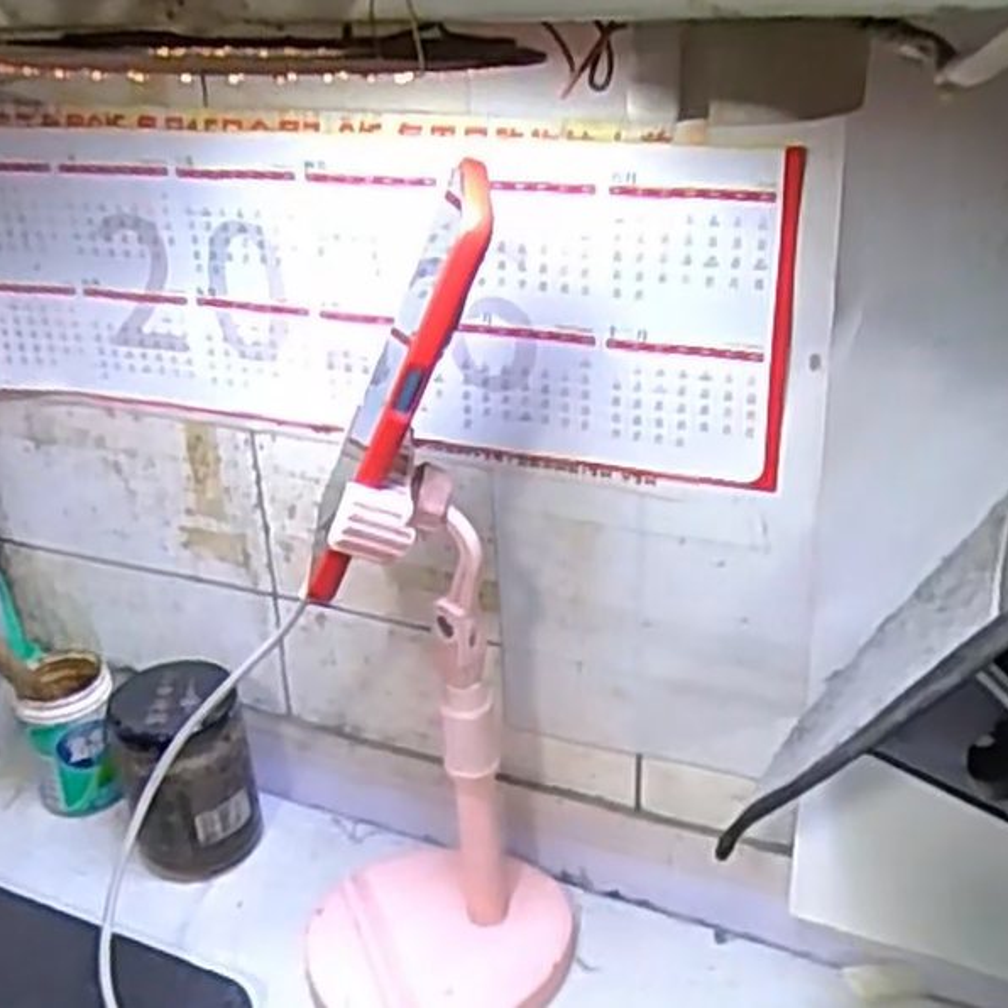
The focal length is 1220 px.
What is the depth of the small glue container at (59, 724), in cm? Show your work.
Edge pixels: (60, 652), (70, 817)
Real span: about 9.4 cm
Span in the image = sqrt((70 - 60)^2 + (817 - 652)^2) = 165 px
Distance from the camera = focal length * real span / span in the image = 1220 * 9.4 / 165 = 69.5 cm
